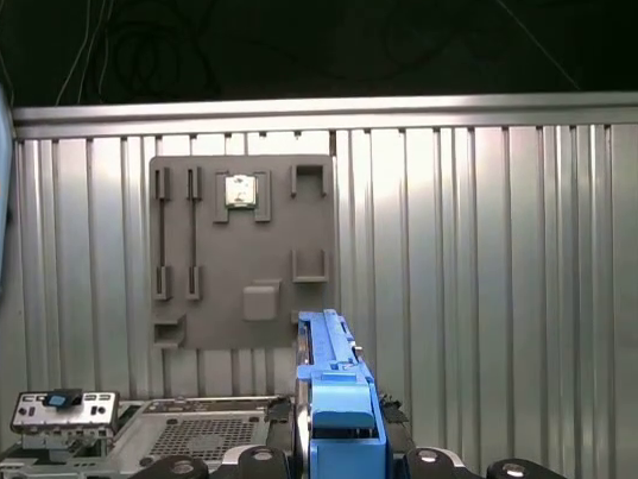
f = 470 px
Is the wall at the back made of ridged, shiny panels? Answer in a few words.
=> Yes, it is.
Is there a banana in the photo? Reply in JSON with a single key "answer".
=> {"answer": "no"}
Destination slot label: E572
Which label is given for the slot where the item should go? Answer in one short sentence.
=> The item should go to slot E572.
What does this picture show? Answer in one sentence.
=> A bright blue gripper part points toward a shiny corrugated wall with a grey panel of holders on it, and metal equipment sits at the lower left.
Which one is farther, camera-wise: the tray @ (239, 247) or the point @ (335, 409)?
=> The tray is further away.
